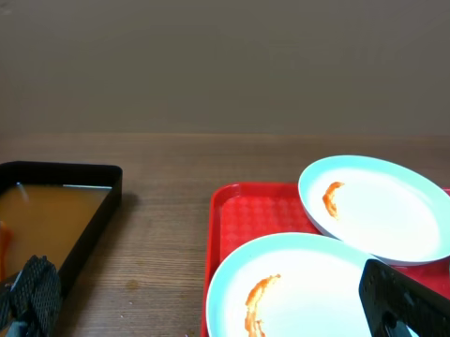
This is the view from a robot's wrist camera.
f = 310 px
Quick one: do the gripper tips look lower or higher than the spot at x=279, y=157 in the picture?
Lower.
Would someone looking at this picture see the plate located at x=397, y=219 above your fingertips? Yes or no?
Yes.
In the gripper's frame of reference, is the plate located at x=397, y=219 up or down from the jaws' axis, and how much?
Down by 14.4 centimetres.
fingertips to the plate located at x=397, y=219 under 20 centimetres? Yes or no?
No.
